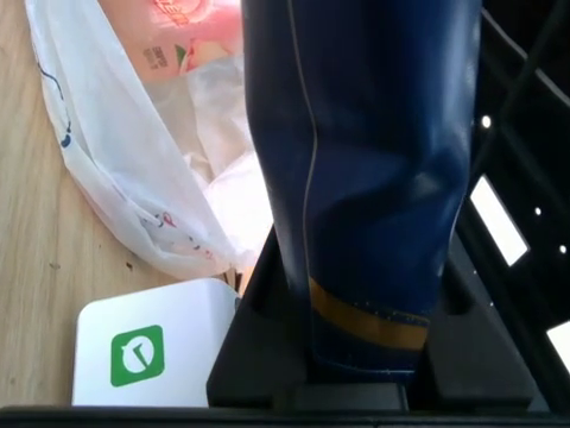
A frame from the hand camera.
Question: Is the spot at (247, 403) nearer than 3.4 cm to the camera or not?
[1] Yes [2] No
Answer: [2] No

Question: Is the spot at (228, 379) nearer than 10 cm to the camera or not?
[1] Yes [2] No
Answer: [1] Yes

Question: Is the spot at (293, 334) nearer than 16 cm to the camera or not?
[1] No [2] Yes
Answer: [2] Yes

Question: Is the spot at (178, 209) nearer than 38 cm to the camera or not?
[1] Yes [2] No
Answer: [1] Yes

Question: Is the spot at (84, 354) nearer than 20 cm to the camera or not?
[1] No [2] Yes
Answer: [2] Yes

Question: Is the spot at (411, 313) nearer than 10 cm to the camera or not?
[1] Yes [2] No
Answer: [1] Yes

